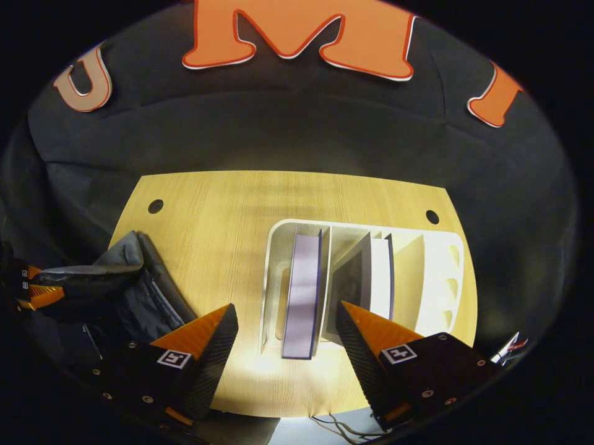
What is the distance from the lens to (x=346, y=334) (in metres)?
0.12

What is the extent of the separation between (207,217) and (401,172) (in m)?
0.57

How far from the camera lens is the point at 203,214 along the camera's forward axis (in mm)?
488

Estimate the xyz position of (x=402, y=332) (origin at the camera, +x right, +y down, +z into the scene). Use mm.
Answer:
(65, 74, 89)

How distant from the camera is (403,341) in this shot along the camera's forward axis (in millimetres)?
79

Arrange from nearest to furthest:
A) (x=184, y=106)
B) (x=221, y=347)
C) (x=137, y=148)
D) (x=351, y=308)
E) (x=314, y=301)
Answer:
1. (x=221, y=347)
2. (x=351, y=308)
3. (x=314, y=301)
4. (x=184, y=106)
5. (x=137, y=148)

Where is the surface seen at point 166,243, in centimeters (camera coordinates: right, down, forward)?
(-33.7, 6.0, 43.4)

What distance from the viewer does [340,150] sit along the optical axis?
0.45 metres

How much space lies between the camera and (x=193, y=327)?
0.321ft

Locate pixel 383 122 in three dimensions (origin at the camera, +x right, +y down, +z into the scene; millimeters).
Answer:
(187, -238, 342)

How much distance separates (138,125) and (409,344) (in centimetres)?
61.1

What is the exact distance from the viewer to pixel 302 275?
21.1 cm

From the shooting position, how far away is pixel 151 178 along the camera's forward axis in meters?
0.55

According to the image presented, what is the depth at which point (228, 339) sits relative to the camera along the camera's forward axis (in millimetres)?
109

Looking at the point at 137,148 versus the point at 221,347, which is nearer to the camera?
the point at 221,347

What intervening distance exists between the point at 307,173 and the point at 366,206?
19.9 cm

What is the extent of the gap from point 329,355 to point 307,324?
24.2cm

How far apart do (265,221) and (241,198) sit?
110 millimetres

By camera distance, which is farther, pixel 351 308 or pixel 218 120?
pixel 218 120

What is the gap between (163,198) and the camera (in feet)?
1.68

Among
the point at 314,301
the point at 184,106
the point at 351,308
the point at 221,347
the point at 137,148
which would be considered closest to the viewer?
the point at 221,347

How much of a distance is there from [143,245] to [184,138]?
1.049 feet

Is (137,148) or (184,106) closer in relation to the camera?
(184,106)
